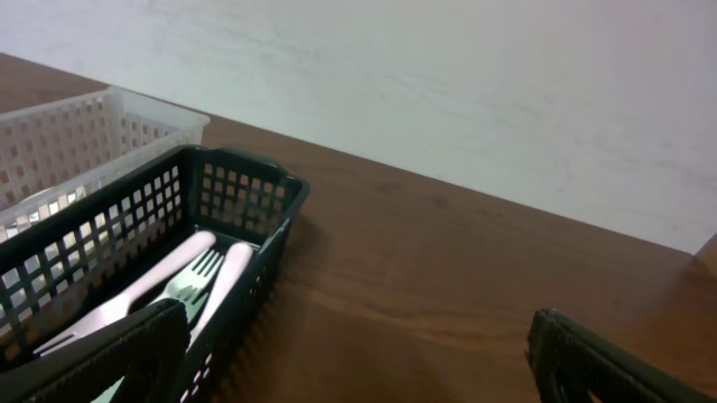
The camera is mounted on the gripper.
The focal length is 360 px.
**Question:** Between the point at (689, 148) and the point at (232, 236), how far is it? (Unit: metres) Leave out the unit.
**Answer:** 0.651

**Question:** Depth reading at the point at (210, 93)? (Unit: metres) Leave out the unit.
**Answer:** 0.599

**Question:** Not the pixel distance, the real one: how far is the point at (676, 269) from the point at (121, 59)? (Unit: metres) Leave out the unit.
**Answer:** 0.945

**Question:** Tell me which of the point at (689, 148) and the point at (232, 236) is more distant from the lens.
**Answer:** point at (689, 148)

